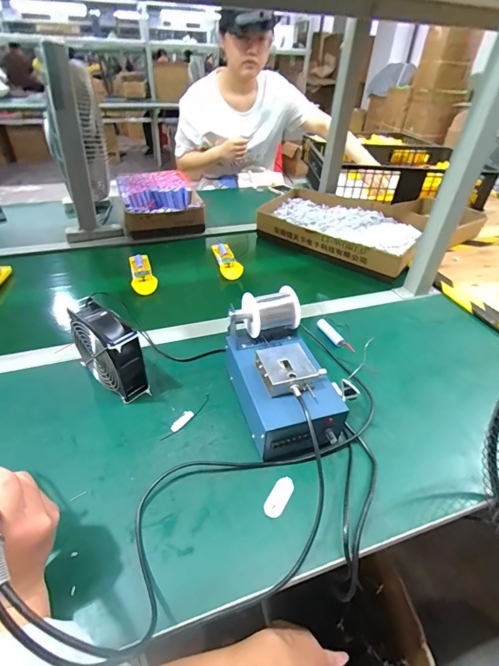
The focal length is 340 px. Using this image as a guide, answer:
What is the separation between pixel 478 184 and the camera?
1120 millimetres

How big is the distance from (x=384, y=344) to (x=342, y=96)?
655 mm

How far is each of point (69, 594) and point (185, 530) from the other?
0.118 metres

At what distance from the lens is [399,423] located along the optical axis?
507 mm

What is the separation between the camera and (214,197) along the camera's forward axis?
130.9 centimetres

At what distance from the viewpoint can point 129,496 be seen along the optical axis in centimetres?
40.4

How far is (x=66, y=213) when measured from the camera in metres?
1.041

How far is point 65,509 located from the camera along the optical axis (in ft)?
1.279

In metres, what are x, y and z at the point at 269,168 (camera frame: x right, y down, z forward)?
(0.084, -0.685, 1.439)

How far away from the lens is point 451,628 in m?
0.849

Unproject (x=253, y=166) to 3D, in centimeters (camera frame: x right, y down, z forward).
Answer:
(1.7, -66.9, 138.0)

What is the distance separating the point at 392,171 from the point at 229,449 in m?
1.030

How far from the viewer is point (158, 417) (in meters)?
0.490

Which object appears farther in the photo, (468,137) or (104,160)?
(104,160)

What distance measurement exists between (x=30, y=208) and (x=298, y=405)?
3.489 feet

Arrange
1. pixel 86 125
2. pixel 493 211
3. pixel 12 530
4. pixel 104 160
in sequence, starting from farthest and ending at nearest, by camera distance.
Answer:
pixel 493 211, pixel 104 160, pixel 86 125, pixel 12 530

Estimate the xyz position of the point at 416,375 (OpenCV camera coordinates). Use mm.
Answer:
(285, 72, 586)

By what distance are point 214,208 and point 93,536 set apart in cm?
116.3

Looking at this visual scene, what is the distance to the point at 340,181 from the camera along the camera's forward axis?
108.9 centimetres

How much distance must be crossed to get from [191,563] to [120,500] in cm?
11.0

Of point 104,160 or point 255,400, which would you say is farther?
point 104,160

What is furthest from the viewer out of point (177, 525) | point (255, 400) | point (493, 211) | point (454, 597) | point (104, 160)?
point (493, 211)

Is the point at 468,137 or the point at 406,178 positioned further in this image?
the point at 406,178
